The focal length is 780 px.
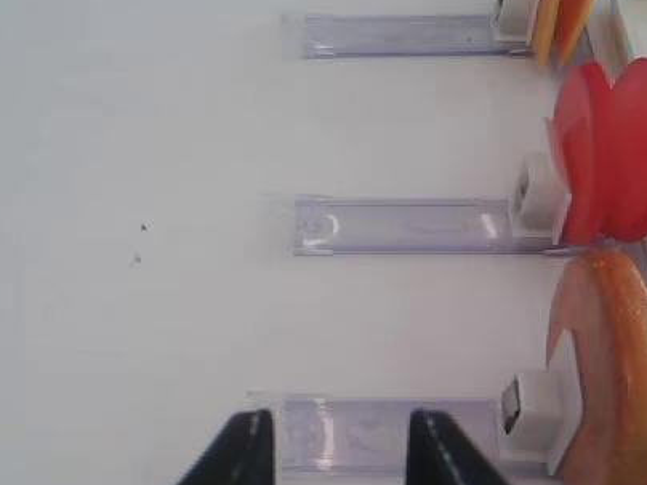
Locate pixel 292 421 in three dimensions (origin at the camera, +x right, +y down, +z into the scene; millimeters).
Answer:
(-13, 77, 335)

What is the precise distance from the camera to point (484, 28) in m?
0.487

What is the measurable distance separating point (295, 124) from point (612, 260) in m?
0.224

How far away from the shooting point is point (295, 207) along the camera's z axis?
16.03 inches

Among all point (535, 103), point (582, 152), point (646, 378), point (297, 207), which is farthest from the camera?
point (535, 103)

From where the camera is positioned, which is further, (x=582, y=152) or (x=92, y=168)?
(x=92, y=168)

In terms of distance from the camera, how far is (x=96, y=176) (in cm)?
42.5

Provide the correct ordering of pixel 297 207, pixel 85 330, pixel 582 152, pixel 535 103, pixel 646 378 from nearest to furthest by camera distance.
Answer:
pixel 646 378
pixel 582 152
pixel 85 330
pixel 297 207
pixel 535 103

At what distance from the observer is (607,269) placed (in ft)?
0.863

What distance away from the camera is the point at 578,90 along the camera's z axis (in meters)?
0.346

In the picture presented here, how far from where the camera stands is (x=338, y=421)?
334 millimetres

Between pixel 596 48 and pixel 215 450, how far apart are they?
432 mm

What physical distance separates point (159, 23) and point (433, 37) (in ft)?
0.566

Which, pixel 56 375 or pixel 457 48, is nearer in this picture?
pixel 56 375

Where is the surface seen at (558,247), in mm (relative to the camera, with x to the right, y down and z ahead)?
(114, 2, 381)

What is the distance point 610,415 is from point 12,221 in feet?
1.002

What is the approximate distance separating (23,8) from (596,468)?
0.444m

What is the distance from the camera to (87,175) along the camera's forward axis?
16.74 inches

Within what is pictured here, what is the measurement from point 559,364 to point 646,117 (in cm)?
11.4

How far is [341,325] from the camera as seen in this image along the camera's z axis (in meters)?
0.364

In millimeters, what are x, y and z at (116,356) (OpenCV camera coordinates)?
(-94, 52, 357)

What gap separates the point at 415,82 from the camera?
1.516 ft

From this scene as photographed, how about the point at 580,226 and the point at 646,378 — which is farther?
the point at 580,226
